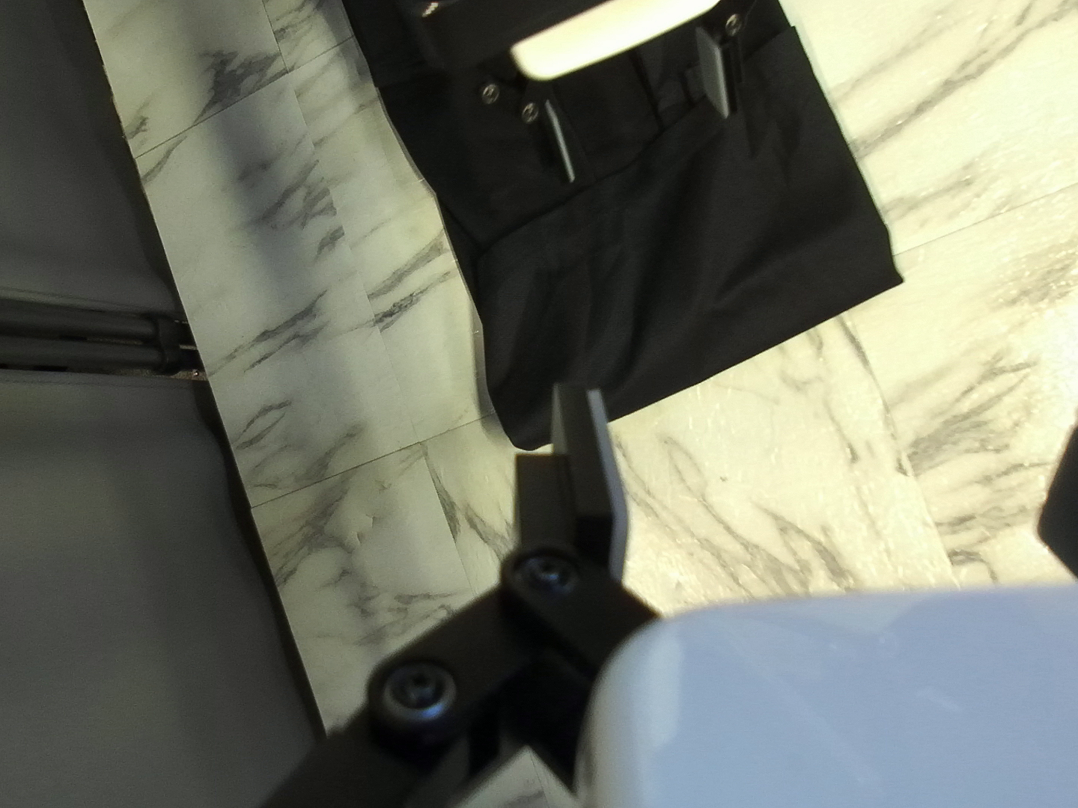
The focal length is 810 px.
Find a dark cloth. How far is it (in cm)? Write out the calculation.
Location: (650, 268)
Edges: (444, 222), (817, 84)
Apparent size = √((817 − 444)² + (222 − 84)²) = 398 px
Physical size ≈ 26.0 cm
Depth = focal length × physical size / apparent size = 810 × 26.0 / 398 = 52.9 cm
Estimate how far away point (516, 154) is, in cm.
57.5
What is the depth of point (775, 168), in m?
0.513
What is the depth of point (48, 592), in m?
0.478
